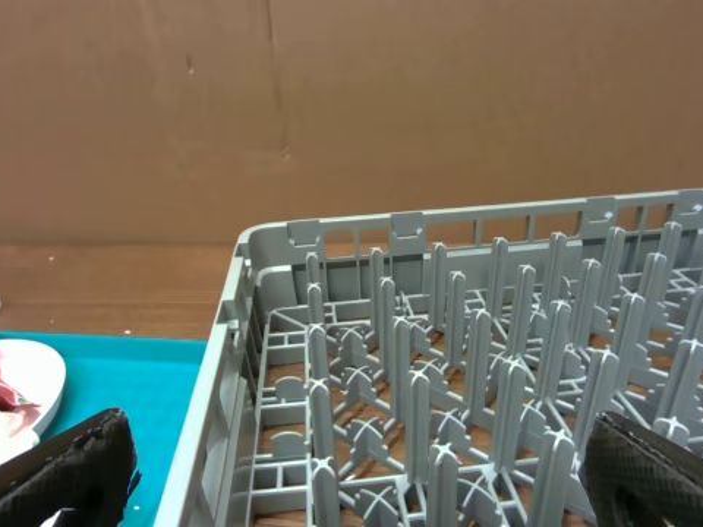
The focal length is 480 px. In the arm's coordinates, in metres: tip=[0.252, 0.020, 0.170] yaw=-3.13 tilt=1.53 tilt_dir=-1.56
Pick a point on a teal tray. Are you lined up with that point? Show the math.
Teal tray: pixel (113, 382)
Spot straight below the gripper: below the image
Gap right in the image ≈ -0.212 m
Gap up in the image ≈ 0.237 m
Image right, in the arm's axes = (cos(yaw), sin(yaw)) = (cos(-3.13), sin(-3.13)) = (-1.000, -0.012)
Image up, in the arm's axes = (-sin(yaw), cos(yaw)) = (0.012, -1.000)
Move = gap right * image right + gap up * image up = -0.212 * (-1.000, -0.012) + 0.237 * (0.012, -1.000) = (0.215, -0.234) m
Target = tip + move = (0.252, 0.020) + (0.215, -0.234) = (0.467, -0.214) m
Length of the move = sqrt(0.215^2 + (-0.234)^2) = 0.318 m
Lined up (within 0.02 m)? 0.318 >= 0.02, so no
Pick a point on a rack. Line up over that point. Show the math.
Rack: pixel (508, 365)
Spot straight below the gripper: below the image
Gap right in the image ≈ 0.076 m
Gap up in the image ≈ 0.132 m
Image right, in the arm's axes = (cos(yaw), sin(yaw)) = (cos(-3.13), sin(-3.13)) = (-1.000, -0.012)
Image up, in the arm's axes = (-sin(yaw), cos(yaw)) = (0.012, -1.000)
Move = gap right * image right + gap up * image up = 0.076 * (-1.000, -0.012) + 0.132 * (0.012, -1.000) = (-0.074, -0.133) m
Target = tip + move = (0.252, 0.020) + (-0.074, -0.133) = (0.178, -0.113) m
Length of the move = sqrt((-0.074)^2 + (-0.133)^2) = 0.152 m
Already lined up (within 0.02 m)? 0.152 >= 0.02, so no
